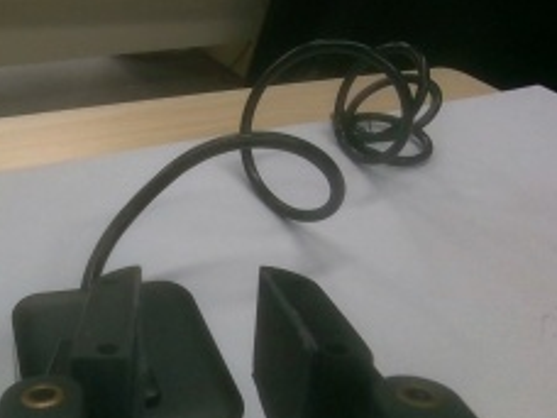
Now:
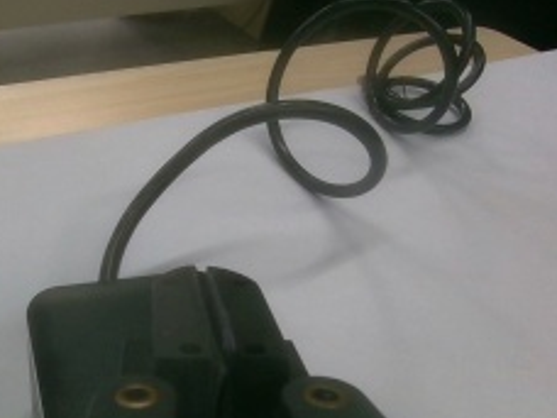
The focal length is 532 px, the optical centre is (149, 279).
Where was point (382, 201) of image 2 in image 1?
[348, 226]
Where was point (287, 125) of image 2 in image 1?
[259, 156]
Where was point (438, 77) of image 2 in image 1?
[399, 113]
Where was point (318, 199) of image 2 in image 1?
[288, 223]
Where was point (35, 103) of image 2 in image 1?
[26, 135]
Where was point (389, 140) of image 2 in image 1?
[354, 170]
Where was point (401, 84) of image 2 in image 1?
[367, 119]
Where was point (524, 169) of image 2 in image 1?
[481, 198]
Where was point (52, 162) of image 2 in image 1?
[40, 188]
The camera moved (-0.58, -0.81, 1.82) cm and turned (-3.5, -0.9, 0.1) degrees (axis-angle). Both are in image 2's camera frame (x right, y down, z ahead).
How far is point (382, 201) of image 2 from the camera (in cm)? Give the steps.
Same point in image 1: (348, 226)
Lens distortion: small
With the camera's turn undone = (348, 226) rotated by (3.5, 0.9, -0.1) degrees = (359, 192)
Disparity in x = 359 − 382 = -23 px
Pixels from centre = 359 − 149 = 210 px
Depth = (focal length × move right − pixels from centre × move ahead) / disparity = (532 × (-0.58) − 210 × 1.82) / (-23) = (-308.56 − 382.2) / (-23) = -690.76 / (-23) = 30.0 cm
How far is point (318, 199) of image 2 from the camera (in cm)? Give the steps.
Same point in image 1: (288, 223)
Lens distortion: small
With the camera's turn undone = (288, 223) rotated by (3.5, 0.9, -0.1) degrees = (298, 189)
Disparity in x = 298 − 318 = -20 px
Pixels from centre = 298 − 149 = 149 px
Depth = (focal length × move right − pixels from centre × move ahead) / disparity = (532 × (-0.58) − 149 × 1.82) / (-20) = (-308.56 − 271.18) / (-20) = -579.74 / (-20) = 29.0 cm
